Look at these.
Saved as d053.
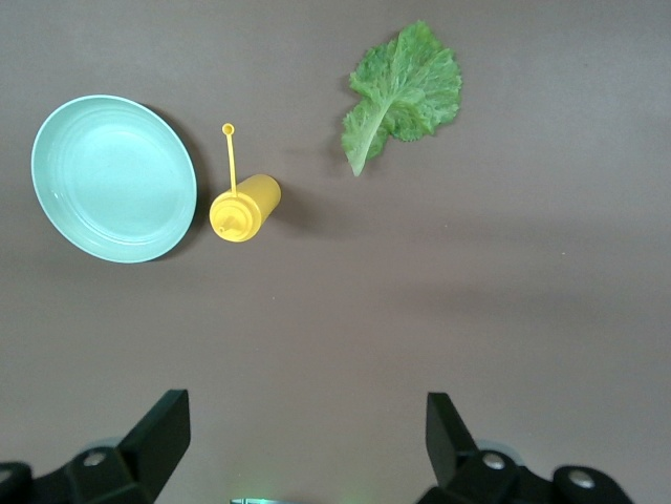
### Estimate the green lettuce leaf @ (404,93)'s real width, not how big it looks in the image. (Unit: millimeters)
141 mm

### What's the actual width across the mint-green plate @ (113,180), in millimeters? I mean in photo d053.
201 mm

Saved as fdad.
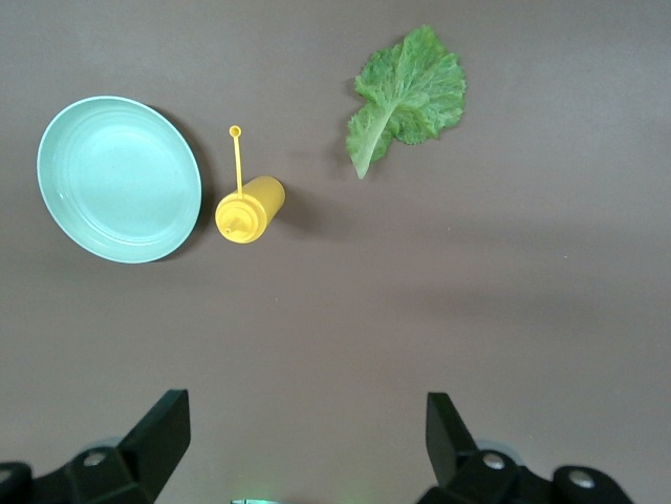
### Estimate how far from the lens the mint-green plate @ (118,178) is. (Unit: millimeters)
501 mm

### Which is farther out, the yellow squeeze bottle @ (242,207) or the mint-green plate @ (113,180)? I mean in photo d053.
The mint-green plate

